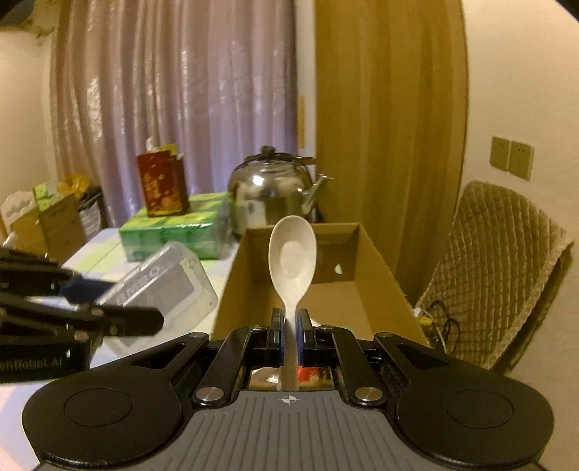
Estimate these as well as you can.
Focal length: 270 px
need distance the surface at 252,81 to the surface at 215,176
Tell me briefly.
Between the surface at 252,81 and the surface at 215,176, the distance is 24.3 in.
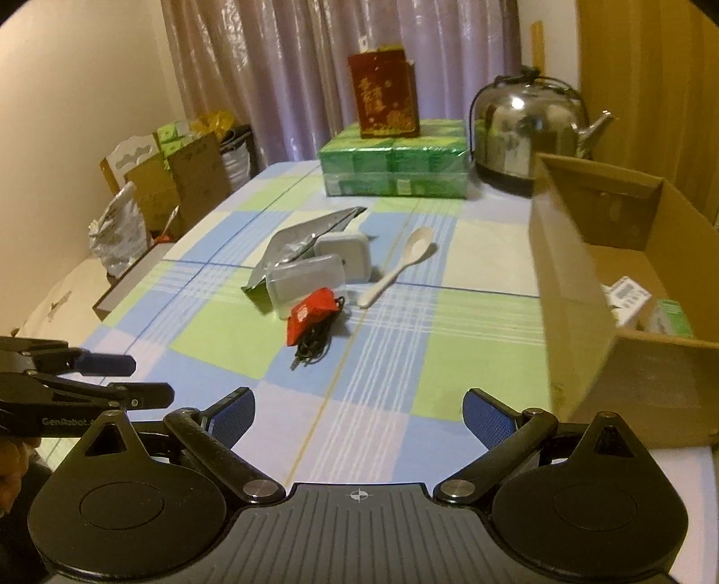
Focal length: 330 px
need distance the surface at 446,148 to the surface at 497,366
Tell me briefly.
Between the surface at 446,148 and the surface at 497,366, the distance is 14.7 in.
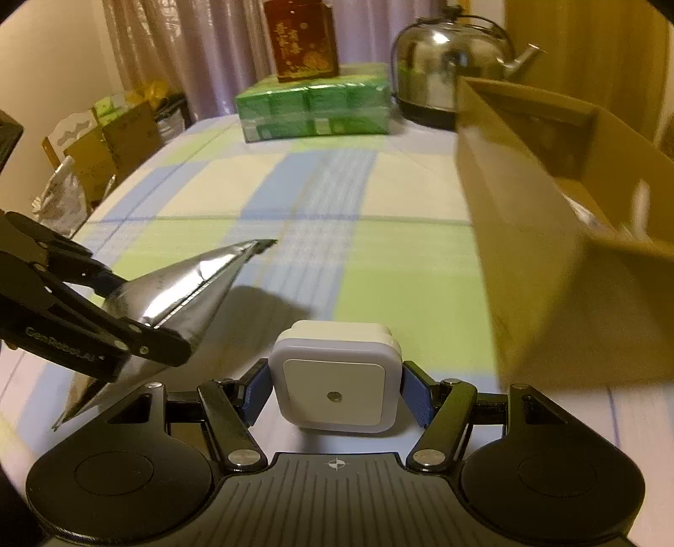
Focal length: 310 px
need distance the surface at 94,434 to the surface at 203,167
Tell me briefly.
Between the surface at 94,434 and the surface at 203,167, the distance is 20.1 in.
